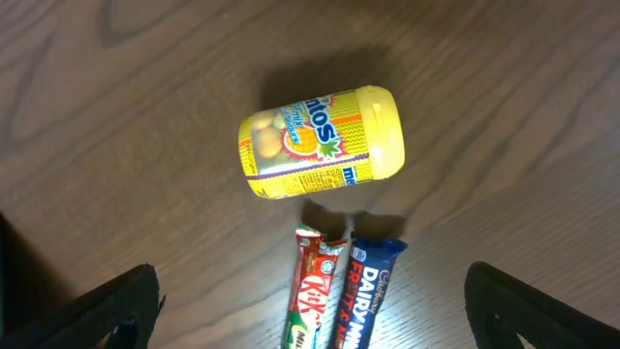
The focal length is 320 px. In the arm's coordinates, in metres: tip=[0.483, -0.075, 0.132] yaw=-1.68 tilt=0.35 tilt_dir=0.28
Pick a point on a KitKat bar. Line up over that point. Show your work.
KitKat bar: pixel (320, 251)
Where the gripper would land: (333, 200)
Offset right in the image ≈ -0.007 m
Offset up in the image ≈ -0.033 m
Image right, in the arm's axes = (cos(yaw), sin(yaw)) = (cos(-1.68), sin(-1.68)) = (-0.109, -0.994)
Image up, in the arm's axes = (-sin(yaw), cos(yaw)) = (0.994, -0.109)
Move = offset right × image right + offset up × image up = -0.007 × (-0.109, -0.994) + (-0.033) × (0.994, -0.109) = (-0.032, 0.011) m
New position = tip + move = (0.483, -0.075) + (-0.032, 0.011) = (0.451, -0.064) m
Distance to move = √((-0.032)² + 0.011²) = 0.034 m
Already lined up (within 0.02 m)? 0.034 ≥ 0.02, so no
